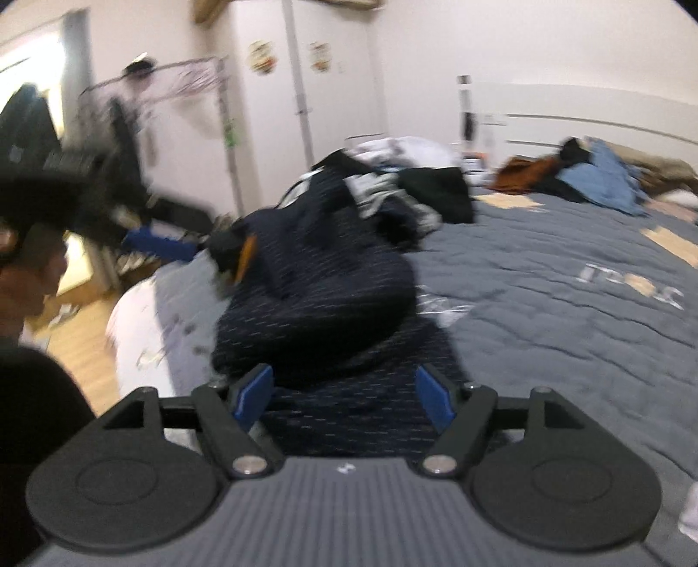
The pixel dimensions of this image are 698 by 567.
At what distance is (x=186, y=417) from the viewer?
8.1 cm

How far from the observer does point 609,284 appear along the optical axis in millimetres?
380

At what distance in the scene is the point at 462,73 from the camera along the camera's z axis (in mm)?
1677

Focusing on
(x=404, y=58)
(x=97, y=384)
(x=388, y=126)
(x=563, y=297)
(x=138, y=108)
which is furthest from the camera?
(x=388, y=126)

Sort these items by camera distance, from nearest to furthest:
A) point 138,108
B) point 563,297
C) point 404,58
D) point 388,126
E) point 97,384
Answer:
point 563,297, point 97,384, point 138,108, point 404,58, point 388,126

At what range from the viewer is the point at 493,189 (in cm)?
99.9

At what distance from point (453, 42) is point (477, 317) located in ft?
7.111

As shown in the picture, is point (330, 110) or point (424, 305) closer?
point (424, 305)

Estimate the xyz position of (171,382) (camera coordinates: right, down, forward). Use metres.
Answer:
(-0.228, 0.118, 0.371)

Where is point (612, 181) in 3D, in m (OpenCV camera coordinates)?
(0.895, -0.373, 0.763)

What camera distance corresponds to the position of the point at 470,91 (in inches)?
67.05

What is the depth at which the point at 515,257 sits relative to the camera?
49.9cm

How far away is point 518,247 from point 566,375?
1.123ft

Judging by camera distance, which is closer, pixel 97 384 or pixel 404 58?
pixel 97 384

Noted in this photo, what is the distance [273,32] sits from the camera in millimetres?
1610

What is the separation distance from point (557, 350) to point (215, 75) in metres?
2.451

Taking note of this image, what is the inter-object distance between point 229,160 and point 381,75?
138.7cm

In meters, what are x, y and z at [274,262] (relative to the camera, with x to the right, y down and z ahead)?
(-0.096, -0.040, 0.433)

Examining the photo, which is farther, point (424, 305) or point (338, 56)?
point (338, 56)

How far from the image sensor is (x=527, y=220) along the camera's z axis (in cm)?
67.6

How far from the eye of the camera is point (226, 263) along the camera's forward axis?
534 millimetres

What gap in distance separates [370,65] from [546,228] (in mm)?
2296

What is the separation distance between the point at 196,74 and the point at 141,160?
2.402ft
